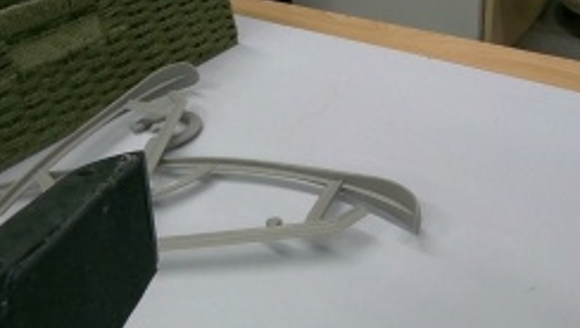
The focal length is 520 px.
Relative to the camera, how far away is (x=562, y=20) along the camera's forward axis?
1.814 meters

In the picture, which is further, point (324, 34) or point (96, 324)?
point (324, 34)

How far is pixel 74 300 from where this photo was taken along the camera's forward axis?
7.4 centimetres

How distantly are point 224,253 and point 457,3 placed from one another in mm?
1412

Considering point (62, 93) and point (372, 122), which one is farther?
point (62, 93)

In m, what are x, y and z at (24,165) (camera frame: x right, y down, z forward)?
(-0.223, 0.000, 0.464)

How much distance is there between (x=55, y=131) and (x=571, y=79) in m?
0.479

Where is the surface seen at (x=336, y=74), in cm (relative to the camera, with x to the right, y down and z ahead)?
(4.7, -8.9, 51.0)

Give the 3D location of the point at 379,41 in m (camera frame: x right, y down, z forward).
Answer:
(0.105, -0.143, 0.590)

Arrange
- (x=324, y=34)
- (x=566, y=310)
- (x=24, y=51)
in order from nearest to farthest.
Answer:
(x=566, y=310) → (x=24, y=51) → (x=324, y=34)

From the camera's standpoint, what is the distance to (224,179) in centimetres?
40.5

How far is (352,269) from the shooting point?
0.315m

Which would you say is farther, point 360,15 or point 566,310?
point 360,15

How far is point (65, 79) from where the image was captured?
47.5 cm

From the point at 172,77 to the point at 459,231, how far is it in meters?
0.323

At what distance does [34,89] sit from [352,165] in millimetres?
278

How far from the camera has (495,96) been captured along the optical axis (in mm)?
436

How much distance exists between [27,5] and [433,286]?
14.86 inches

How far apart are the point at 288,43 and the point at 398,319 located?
0.379 meters

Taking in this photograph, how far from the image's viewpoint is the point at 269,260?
1.093 feet

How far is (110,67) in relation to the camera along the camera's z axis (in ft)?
1.642

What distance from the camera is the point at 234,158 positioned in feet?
1.339

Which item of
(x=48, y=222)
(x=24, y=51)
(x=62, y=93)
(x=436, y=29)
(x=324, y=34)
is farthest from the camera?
(x=436, y=29)
